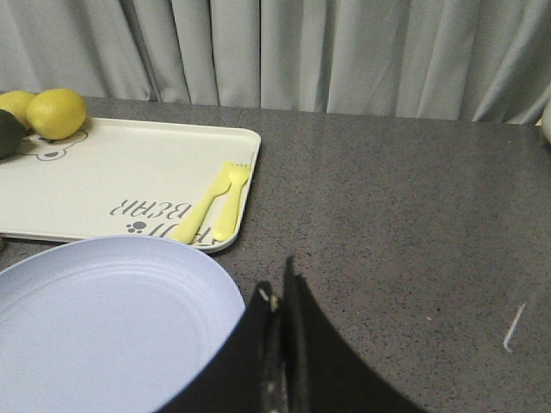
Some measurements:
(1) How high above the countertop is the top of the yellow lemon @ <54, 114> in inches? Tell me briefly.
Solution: It reaches 2.5 in.
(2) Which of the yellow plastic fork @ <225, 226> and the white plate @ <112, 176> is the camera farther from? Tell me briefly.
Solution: That would be the white plate.
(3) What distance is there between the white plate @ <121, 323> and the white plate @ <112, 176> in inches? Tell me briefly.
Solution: Around 9.0 in, point to point.
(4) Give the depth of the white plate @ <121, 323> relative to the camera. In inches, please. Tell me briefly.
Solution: Roughly 13.6 in.
